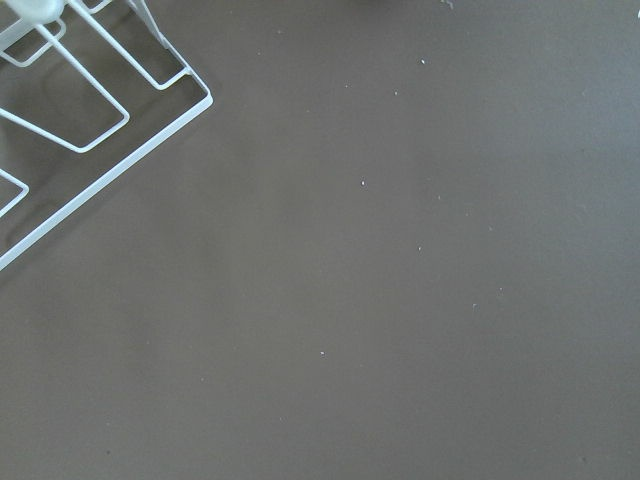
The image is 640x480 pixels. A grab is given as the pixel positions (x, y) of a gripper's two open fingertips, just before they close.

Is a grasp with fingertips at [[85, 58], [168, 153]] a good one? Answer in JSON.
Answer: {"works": false, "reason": "finger_hits_object"}

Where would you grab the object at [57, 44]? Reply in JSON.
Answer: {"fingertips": [[67, 84], [97, 57]]}

